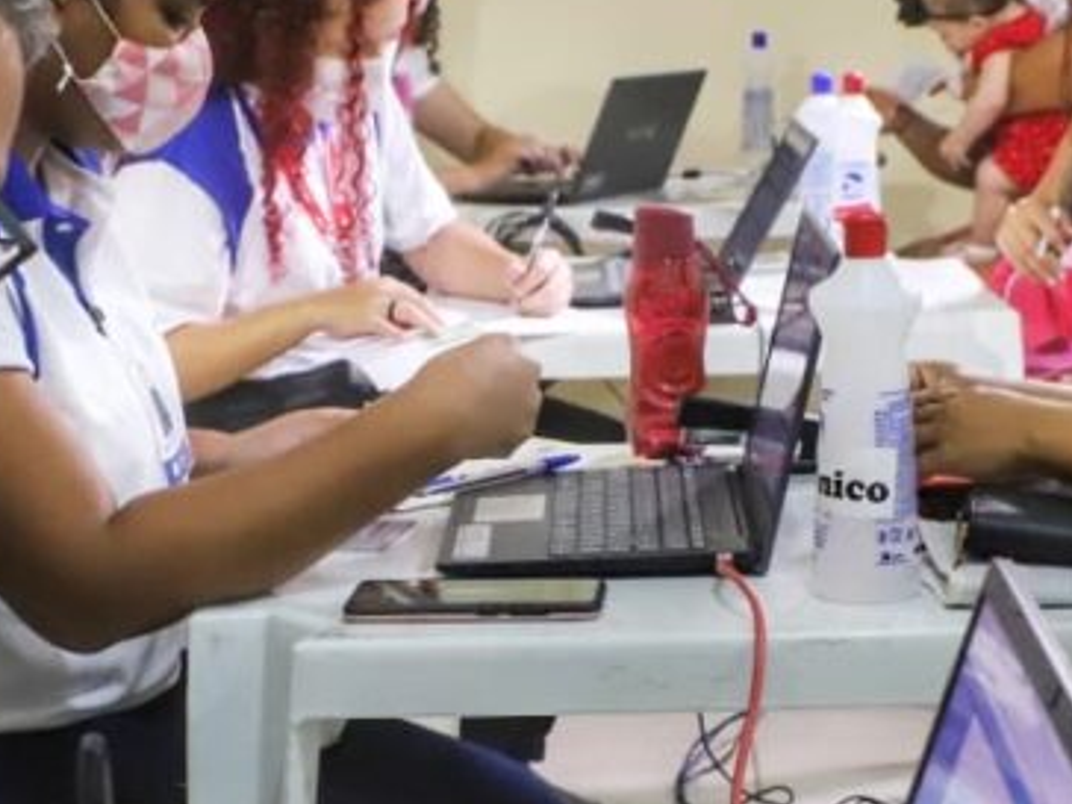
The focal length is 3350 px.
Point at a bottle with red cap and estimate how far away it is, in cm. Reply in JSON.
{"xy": [864, 422], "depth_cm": 181.7}
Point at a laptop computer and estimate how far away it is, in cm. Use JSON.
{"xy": [661, 493], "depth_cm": 209.8}
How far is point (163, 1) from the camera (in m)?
2.237
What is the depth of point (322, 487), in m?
1.870
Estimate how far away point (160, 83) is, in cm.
225.7
